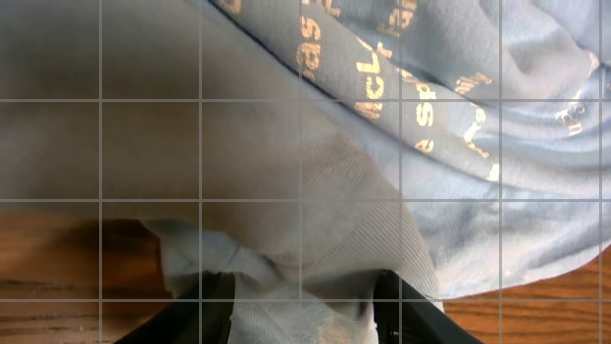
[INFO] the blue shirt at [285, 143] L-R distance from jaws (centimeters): left 0.5
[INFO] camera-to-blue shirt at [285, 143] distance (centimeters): 8.4
